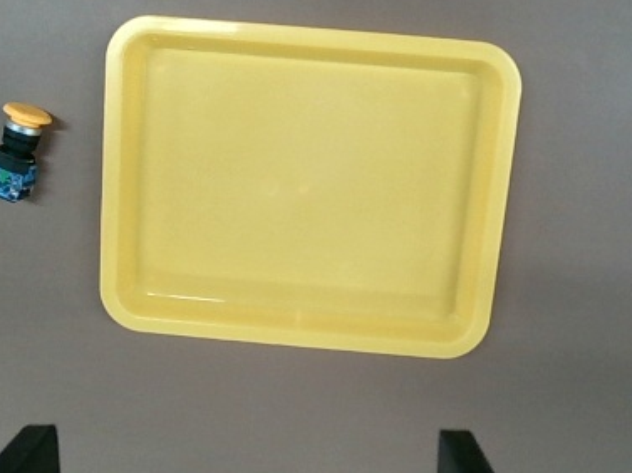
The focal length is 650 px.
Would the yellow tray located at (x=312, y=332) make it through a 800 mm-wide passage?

yes

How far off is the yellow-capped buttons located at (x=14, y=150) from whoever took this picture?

544 mm

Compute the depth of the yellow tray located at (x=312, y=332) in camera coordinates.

560 mm

